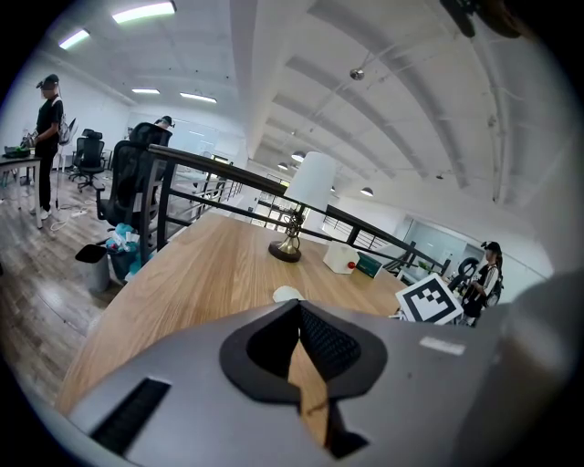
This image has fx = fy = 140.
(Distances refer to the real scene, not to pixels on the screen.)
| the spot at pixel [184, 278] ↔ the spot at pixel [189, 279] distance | 10 millimeters. |
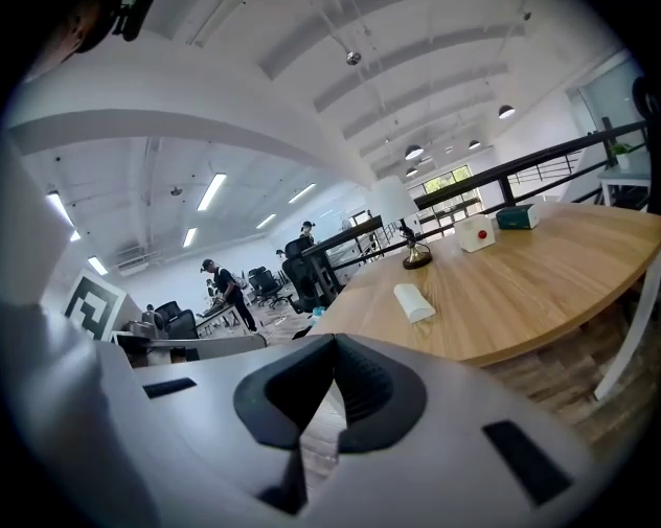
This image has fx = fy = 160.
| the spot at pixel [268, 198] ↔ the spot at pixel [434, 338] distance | 6077 millimeters. |
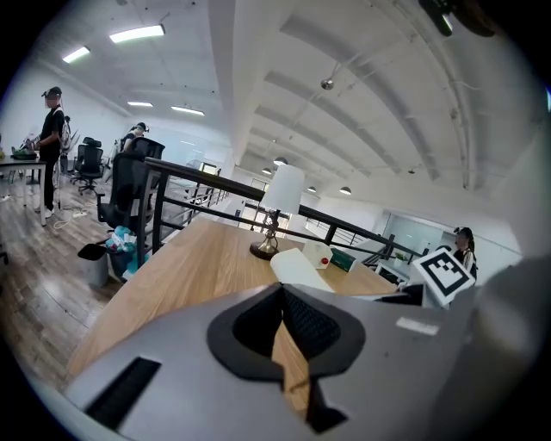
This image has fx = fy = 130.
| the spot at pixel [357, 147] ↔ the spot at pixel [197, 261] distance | 5395 millimeters. |
